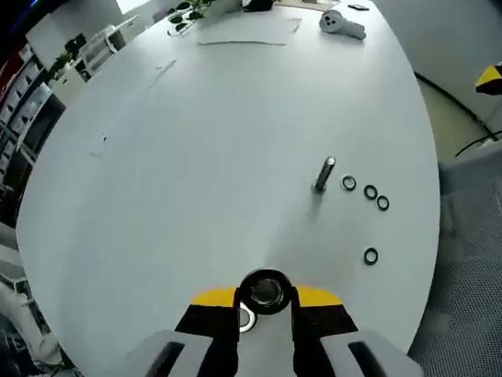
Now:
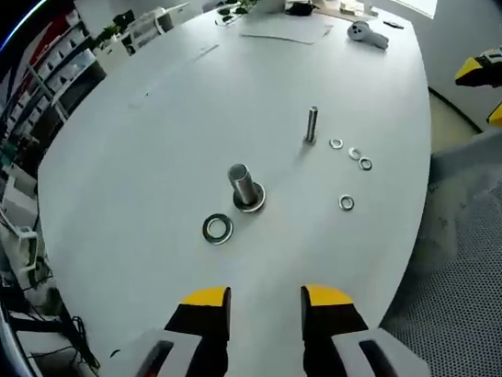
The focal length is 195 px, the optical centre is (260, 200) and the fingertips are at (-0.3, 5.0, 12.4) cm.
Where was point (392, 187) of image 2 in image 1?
[410, 223]
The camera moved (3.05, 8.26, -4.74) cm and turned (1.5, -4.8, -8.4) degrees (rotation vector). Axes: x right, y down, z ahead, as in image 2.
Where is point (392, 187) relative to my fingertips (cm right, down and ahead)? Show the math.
In image 1: (410, 223)
Lens distortion: too large to triangulate
Depth: about 21.5 cm
Right of the camera: about 17.4 cm
Down from the camera: about -1.8 cm
Offset = (right, down, depth) - fingertips = (17.4, -1.8, 21.5) - (-0.3, 5.0, 12.4) = (17.7, -6.8, 9.1) cm
Between the fingers? no
